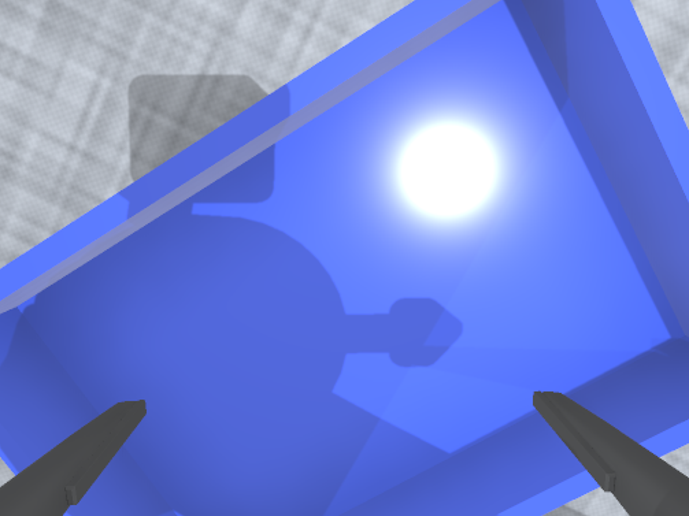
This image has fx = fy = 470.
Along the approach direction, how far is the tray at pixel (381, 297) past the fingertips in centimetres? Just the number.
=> 5.7
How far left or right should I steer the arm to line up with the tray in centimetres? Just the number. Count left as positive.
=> -1.6
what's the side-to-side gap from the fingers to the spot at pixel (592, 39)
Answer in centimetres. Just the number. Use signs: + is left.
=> -7.1
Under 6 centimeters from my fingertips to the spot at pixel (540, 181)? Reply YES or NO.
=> NO
